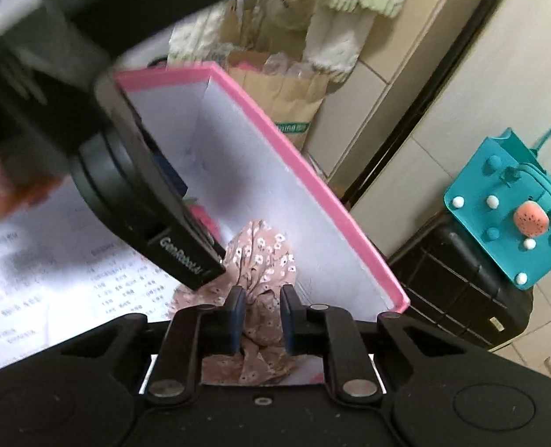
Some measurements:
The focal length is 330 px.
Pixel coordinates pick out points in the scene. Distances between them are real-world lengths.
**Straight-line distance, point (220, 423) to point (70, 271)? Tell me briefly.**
Somewhere around 204 mm.

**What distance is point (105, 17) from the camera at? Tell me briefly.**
Estimated at 74 mm.

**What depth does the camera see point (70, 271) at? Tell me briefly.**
Depth: 203 mm.

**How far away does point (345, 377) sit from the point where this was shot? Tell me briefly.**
About 66 mm.

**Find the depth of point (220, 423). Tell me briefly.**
Close to 52 mm.

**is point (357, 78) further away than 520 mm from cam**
yes

